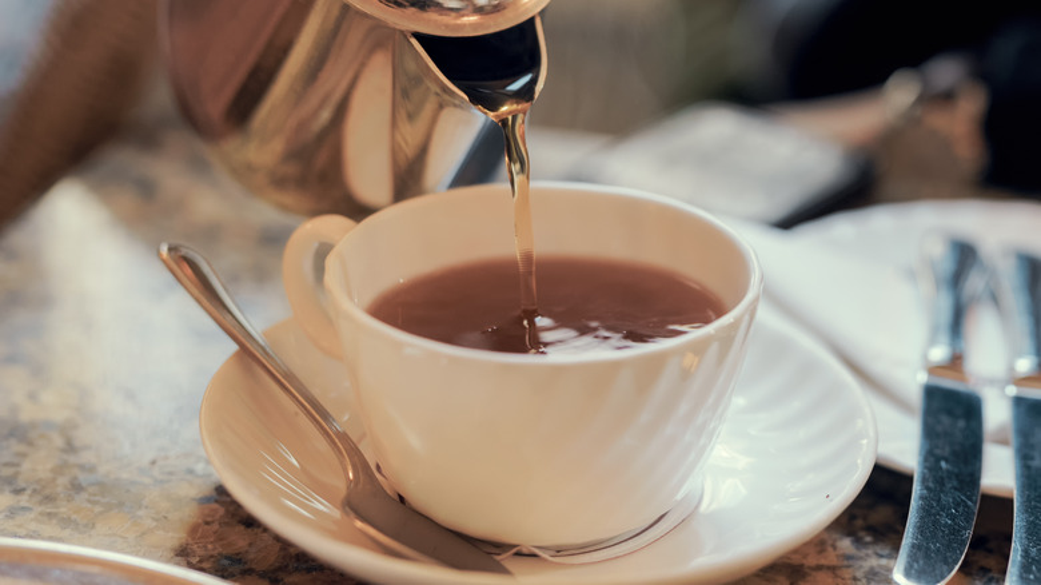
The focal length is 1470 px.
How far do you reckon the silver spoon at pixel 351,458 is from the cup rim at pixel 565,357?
67 mm

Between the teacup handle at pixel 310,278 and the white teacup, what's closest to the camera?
the white teacup

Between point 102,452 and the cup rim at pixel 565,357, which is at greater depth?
point 102,452

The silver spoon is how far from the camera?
327 mm

